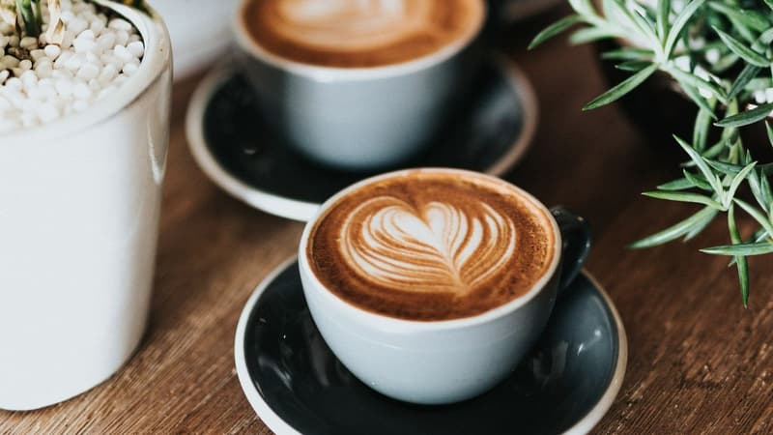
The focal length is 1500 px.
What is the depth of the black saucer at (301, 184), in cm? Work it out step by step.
Opposite edges: (186, 141), (536, 127)
Actual size ≈ 16.3 cm
Apparent size = √((536 − 186)² + (141 − 127)²) = 350 px
Distance from the camera = focal length × actual size ÷ apparent size = 1500 × 16.3 ÷ 350 = 69.9 cm
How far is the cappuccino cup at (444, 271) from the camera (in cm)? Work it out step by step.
Opposite edges: (297, 256), (586, 256)
Actual size ≈ 10.4 cm
Apparent size = 586 − 297 = 289 px
Distance from the camera = focal length × actual size ÷ apparent size = 1500 × 10.4 ÷ 289 = 54.0 cm
